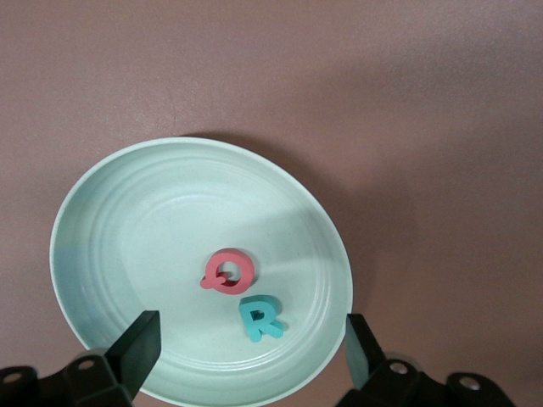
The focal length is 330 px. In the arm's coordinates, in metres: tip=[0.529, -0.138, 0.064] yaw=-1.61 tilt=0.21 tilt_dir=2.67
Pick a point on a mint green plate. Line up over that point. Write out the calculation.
Mint green plate: at (142, 222)
Going straight down, the gripper lands at: (267, 270)
Error right in the image ≈ -0.087 m
Error up in the image ≈ 0.034 m
Image right, in the arm's axes = (cos(yaw), sin(yaw)) = (cos(-1.61), sin(-1.61)) = (-0.039, -0.999)
Image up, in the arm's axes = (-sin(yaw), cos(yaw)) = (0.999, -0.039)
Move = error right × image right + error up × image up = -0.087 × (-0.039, -0.999) + 0.034 × (0.999, -0.039) = (0.037, 0.086) m
Target = tip + move = (0.529, -0.138) + (0.037, 0.086) = (0.566, -0.052) m
Distance to move = √(0.037² + 0.086²) = 0.094 m
Lined up already (within 0.02 m)? 0.094 ≥ 0.02, so no
